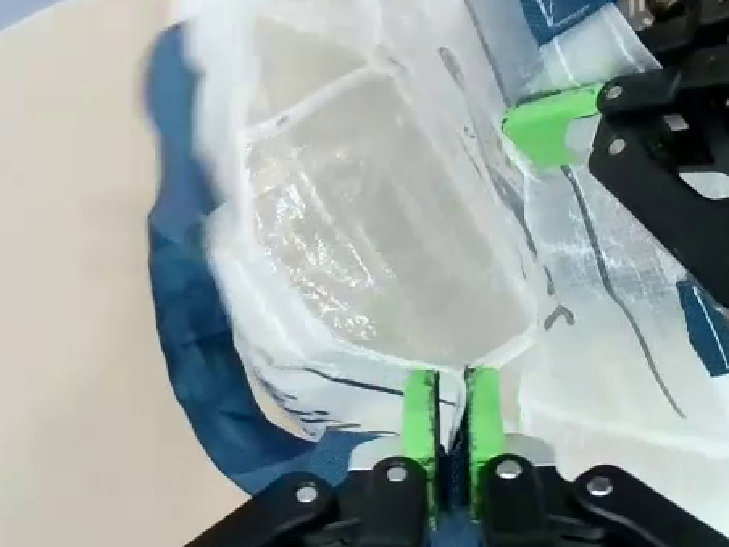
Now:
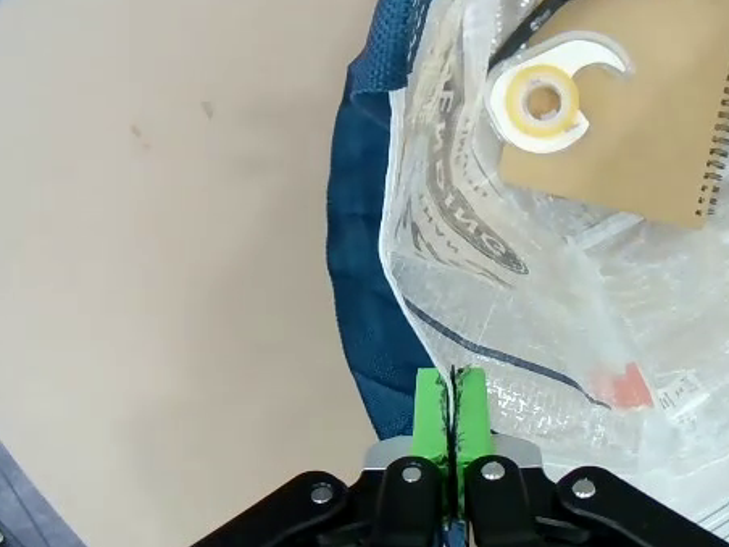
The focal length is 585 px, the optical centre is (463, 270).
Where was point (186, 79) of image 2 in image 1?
out of view
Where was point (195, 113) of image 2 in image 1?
out of view
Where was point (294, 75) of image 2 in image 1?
[56, 310]
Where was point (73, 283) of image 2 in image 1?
out of view
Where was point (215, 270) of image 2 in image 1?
out of view
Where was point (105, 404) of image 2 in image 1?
out of view
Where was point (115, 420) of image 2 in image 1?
out of view
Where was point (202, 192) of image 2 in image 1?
out of view
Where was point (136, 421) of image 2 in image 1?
out of view
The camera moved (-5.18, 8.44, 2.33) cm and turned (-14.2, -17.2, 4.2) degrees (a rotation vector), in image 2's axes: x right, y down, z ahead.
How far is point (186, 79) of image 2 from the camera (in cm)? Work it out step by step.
Match in image 1: out of view, so can't triangulate
Estimated depth: about 36.1 cm
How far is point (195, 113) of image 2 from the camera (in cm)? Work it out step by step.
Match in image 1: out of view, so can't triangulate
Estimated depth: about 36.9 cm
